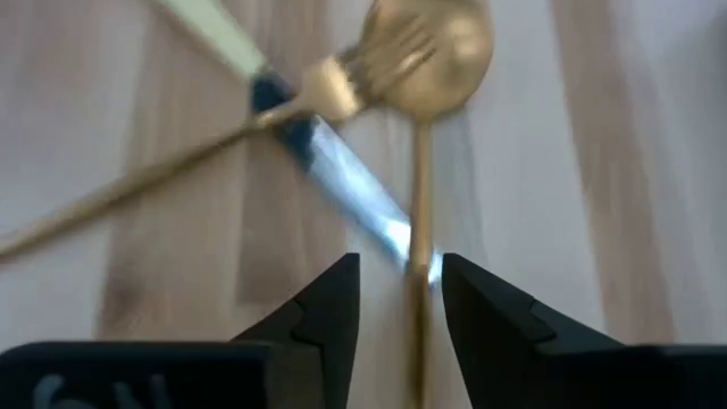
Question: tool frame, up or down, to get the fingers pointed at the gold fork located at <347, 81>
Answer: You'd move up.

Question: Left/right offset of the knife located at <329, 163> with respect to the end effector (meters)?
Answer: 0.024 m left, more or less.

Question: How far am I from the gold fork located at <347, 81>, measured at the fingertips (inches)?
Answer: I estimate 2.7 in.

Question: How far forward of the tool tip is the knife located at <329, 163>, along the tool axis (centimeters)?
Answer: About 3.0 cm.

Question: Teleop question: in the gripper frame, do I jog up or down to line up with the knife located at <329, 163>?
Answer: Move up.

